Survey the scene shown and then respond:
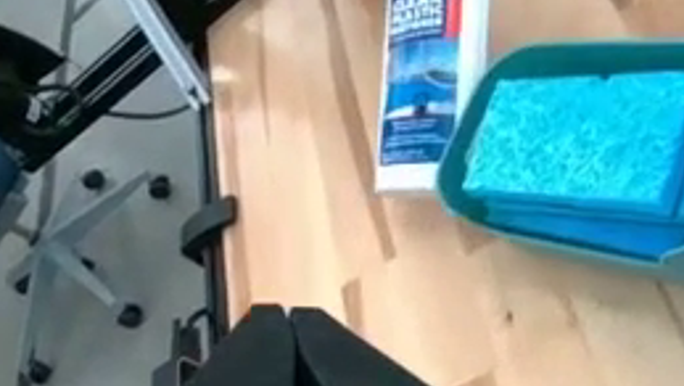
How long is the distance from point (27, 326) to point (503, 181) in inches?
89.85

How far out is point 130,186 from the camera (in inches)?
93.62

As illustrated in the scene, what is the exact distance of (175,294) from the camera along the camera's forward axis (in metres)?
2.10

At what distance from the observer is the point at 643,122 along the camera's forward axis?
398 mm

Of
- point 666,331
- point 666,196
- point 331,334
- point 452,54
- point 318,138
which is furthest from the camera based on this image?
point 318,138

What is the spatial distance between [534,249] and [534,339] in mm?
53

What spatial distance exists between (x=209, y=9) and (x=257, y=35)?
0.09 m

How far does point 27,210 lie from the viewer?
279.6 centimetres

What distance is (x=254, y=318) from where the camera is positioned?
9.9 centimetres

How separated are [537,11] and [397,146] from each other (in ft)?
0.45

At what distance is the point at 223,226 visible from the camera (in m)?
0.67

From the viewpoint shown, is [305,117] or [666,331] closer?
[666,331]

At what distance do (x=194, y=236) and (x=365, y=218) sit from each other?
16.4 cm

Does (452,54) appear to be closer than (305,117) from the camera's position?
Yes

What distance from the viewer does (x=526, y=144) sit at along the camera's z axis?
435 mm

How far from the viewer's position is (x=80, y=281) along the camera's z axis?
2243mm

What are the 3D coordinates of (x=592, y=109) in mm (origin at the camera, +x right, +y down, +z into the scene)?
(114, -38, 419)

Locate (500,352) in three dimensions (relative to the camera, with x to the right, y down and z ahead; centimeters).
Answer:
(8.1, 8.4, 47.2)

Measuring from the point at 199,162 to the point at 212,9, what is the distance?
0.19 meters

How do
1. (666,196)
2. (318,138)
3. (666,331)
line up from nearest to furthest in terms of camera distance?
1. (666,196)
2. (666,331)
3. (318,138)

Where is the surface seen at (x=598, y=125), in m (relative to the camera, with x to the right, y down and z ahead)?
(0.114, -0.031, 0.413)

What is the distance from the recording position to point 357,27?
690 mm

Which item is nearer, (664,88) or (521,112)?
(664,88)
